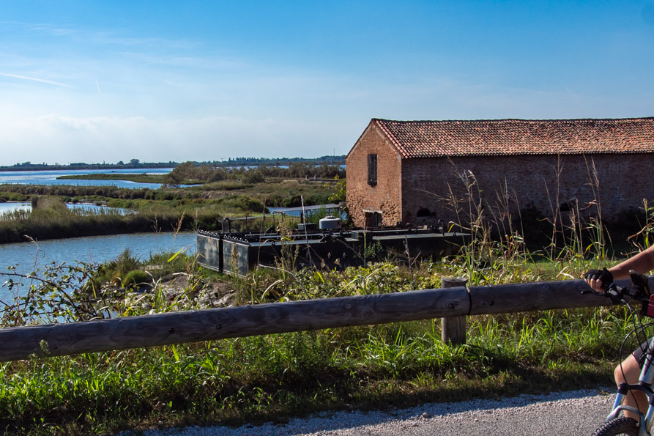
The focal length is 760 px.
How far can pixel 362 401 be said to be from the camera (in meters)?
5.31

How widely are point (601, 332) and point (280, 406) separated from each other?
313 cm

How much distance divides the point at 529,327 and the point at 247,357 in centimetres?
277

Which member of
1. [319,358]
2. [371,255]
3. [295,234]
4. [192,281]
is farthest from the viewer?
[295,234]

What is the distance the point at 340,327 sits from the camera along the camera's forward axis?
6.02m

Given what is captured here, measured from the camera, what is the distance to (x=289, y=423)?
4.95 meters

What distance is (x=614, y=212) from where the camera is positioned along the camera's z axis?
159ft

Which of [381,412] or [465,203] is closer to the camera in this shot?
[381,412]

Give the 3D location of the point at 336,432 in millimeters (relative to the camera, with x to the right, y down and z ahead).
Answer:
(57, 1367, 4767)

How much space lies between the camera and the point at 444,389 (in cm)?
555

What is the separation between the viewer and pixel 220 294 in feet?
30.4

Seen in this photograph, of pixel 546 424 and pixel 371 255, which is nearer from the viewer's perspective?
pixel 546 424

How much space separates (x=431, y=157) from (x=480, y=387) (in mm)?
38507

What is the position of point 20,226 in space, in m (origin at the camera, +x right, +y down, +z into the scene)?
(-23.38, 0.67, 56.85)

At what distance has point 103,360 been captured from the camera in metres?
5.96

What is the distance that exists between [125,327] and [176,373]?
0.49 metres

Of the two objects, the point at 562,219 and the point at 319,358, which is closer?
the point at 319,358

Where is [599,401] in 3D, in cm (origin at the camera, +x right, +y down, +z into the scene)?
(190, 129, 533)

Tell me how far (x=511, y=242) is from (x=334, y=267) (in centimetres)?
204

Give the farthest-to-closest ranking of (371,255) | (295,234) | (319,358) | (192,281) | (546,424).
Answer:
(295,234)
(371,255)
(192,281)
(319,358)
(546,424)

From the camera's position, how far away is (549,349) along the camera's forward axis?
20.8 feet

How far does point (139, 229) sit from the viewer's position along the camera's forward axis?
6075 cm

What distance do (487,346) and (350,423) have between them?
1.72m
